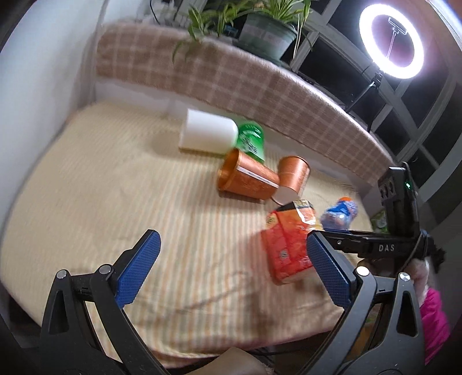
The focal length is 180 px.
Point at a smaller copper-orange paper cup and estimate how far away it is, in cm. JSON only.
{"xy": [241, 175], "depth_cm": 25.7}
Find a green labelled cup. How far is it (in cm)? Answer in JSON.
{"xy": [251, 140], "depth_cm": 32.6}
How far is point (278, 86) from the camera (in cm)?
32.7
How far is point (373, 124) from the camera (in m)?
1.133
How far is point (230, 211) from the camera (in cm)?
27.6
